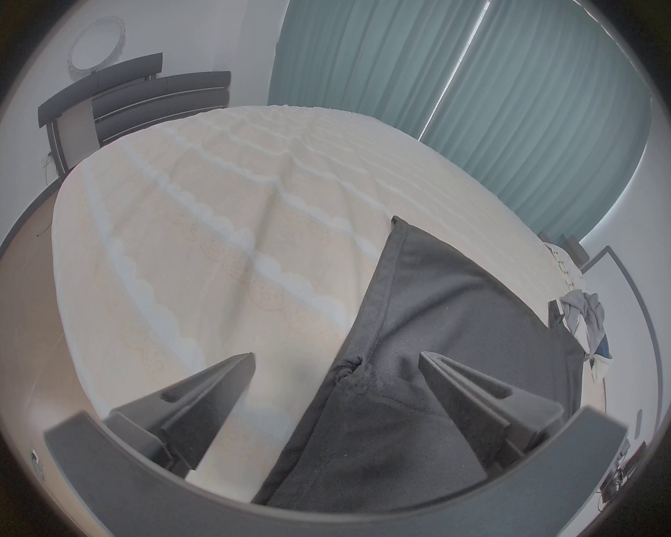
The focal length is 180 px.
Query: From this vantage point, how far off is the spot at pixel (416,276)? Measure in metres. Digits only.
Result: 0.162
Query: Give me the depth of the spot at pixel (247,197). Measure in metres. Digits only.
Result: 0.157
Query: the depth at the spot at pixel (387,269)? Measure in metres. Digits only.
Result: 0.155
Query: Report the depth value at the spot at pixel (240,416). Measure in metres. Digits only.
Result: 0.069
